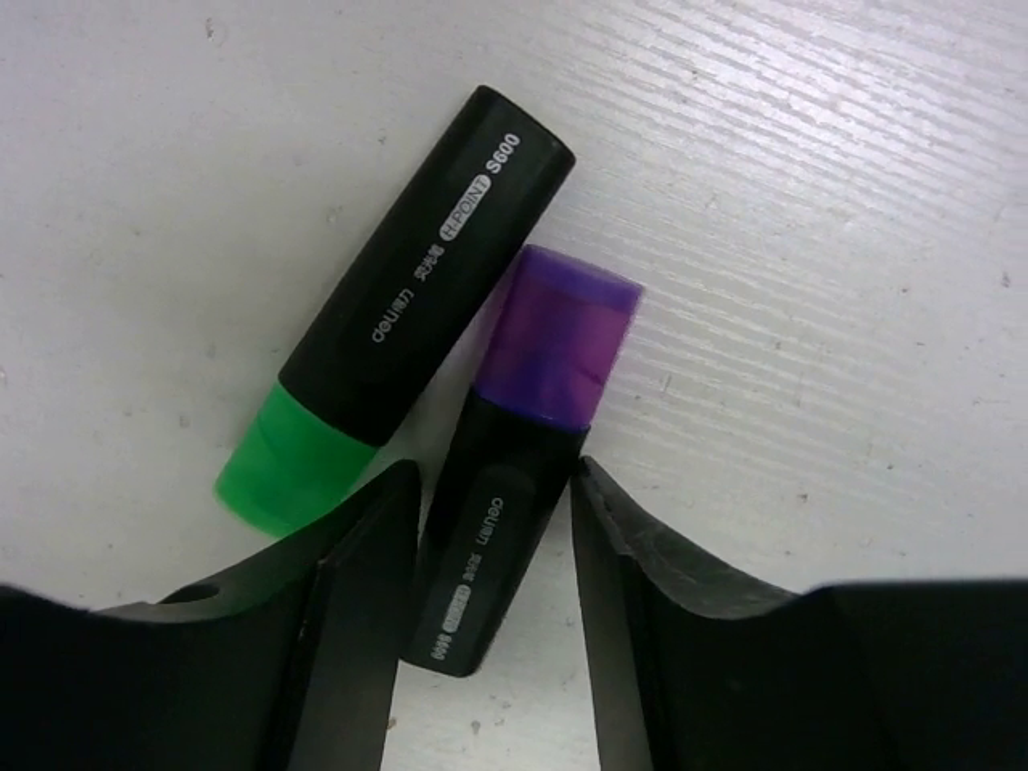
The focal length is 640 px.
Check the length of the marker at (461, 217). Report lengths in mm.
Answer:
102 mm end to end.
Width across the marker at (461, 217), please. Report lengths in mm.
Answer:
It measures about 25 mm.
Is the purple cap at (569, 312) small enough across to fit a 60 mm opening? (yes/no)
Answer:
yes
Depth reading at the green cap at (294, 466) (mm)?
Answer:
134 mm from the camera.
